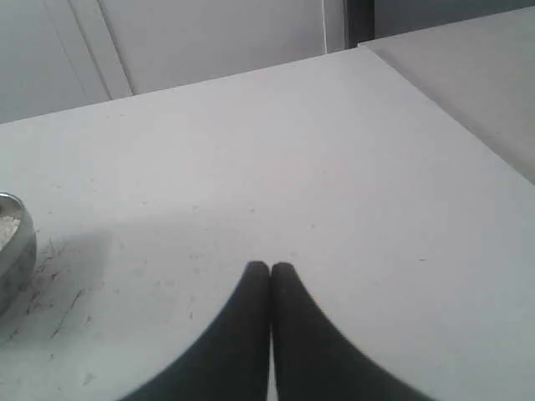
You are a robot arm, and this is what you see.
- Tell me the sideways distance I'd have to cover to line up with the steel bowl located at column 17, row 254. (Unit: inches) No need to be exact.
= 8 left
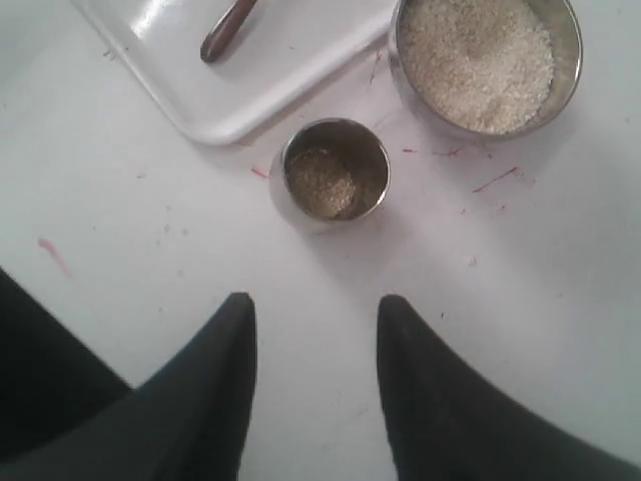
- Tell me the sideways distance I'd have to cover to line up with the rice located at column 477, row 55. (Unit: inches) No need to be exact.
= 5 right
